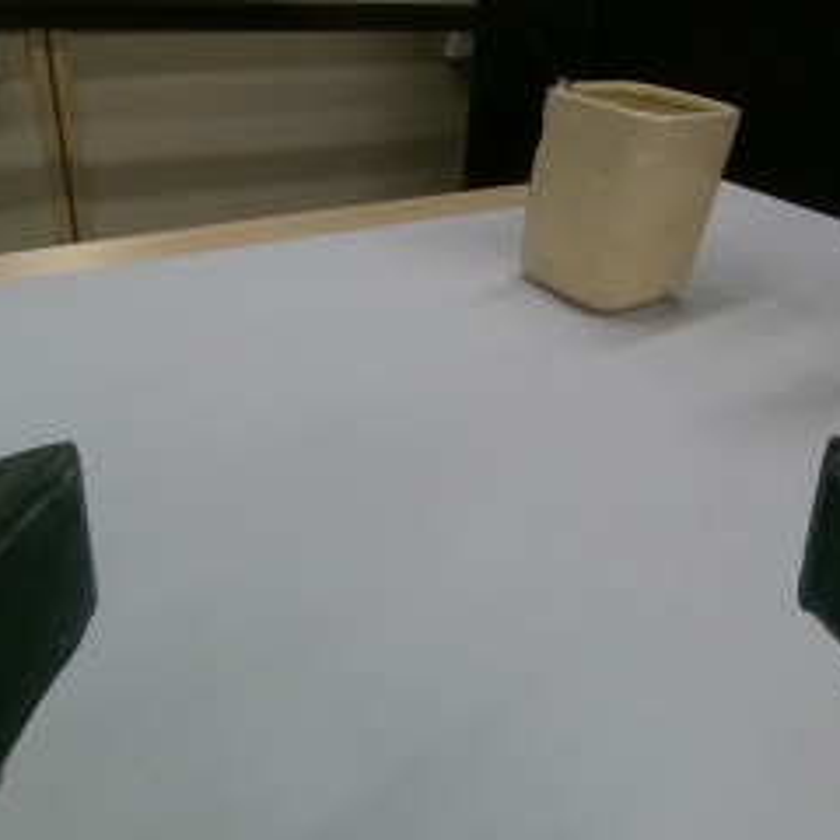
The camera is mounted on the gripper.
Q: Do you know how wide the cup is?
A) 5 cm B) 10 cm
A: B
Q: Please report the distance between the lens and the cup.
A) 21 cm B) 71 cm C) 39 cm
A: C
